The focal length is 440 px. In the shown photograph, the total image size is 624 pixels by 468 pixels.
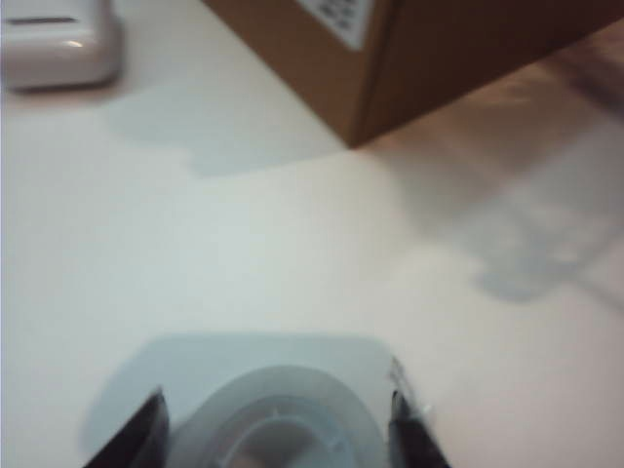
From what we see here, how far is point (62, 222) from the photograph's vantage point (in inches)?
5.43

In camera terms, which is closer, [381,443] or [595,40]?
[381,443]

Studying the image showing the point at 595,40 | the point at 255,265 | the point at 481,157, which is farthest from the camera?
the point at 595,40

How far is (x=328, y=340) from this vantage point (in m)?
0.129

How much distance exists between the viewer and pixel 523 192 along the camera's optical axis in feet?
0.573

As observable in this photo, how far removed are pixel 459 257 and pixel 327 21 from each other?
8.9 cm

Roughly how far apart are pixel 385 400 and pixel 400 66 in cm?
10.3

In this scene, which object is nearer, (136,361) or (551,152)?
(136,361)

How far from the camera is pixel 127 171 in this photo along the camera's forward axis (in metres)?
0.152

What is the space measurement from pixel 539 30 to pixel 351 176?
0.113m

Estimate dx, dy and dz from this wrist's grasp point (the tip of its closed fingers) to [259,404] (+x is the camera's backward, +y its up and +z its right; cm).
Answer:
(-1.2, -0.3, -0.5)

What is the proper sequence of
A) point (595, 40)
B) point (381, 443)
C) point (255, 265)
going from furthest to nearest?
point (595, 40) > point (255, 265) > point (381, 443)

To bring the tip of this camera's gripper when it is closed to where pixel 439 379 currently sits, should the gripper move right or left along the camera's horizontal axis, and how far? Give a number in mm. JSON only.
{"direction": "right", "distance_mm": 44}

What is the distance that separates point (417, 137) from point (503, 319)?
8.0 cm

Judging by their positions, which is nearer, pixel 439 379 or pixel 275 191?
pixel 439 379

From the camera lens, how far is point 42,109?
162 millimetres

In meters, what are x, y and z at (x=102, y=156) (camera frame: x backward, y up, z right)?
(-0.154, 0.027, -0.075)

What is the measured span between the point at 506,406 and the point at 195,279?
3.86 inches

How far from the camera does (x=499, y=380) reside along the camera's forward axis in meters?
0.131

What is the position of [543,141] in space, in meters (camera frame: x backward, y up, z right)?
(-0.193, 0.041, 0.097)

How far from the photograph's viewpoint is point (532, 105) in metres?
0.207

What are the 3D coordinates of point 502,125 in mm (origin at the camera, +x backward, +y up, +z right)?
(-196, 48, 80)

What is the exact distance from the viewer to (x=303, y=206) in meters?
0.155

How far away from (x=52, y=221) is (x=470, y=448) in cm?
13.9

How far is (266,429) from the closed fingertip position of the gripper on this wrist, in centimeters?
1.3

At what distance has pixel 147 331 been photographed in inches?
4.84
